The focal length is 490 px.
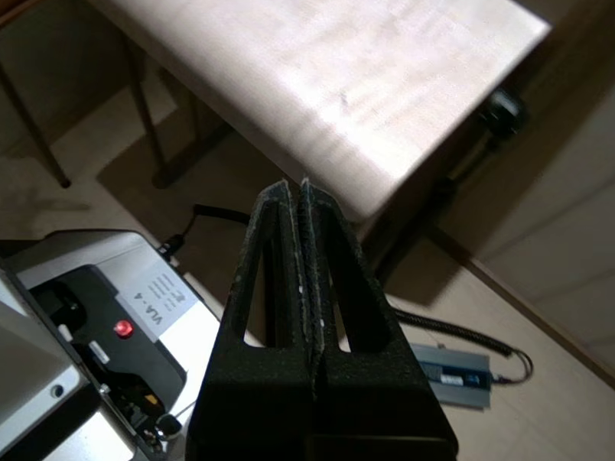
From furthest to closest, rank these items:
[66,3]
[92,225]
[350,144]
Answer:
[66,3], [92,225], [350,144]

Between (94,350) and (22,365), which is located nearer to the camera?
(22,365)

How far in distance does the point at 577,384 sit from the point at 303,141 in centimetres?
100.6

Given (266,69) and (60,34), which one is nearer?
(266,69)

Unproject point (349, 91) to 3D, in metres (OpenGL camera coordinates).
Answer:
(0.030, 0.101, -0.358)

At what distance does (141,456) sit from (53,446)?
0.077 m

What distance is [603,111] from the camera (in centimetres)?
62.6

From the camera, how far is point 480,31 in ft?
1.279

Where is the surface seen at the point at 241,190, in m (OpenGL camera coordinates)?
(-0.160, 0.098, -1.166)

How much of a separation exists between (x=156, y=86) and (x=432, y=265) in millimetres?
814

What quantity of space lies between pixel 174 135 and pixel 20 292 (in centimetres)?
78.8

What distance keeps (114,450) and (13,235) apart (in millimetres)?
846

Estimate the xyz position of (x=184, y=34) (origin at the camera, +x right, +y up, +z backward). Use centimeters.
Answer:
(-9.6, 15.4, -37.3)

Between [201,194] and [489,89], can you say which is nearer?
[489,89]

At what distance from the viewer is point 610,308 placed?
91.0 cm

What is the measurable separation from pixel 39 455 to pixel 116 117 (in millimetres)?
954

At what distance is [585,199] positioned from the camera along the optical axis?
0.757 metres

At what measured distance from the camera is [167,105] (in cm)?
121.6

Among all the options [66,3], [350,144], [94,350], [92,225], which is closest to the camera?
[350,144]

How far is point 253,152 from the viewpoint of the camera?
1206mm

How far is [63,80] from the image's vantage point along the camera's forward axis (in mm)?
1214

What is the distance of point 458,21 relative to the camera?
391mm

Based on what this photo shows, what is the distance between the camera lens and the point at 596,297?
915 millimetres
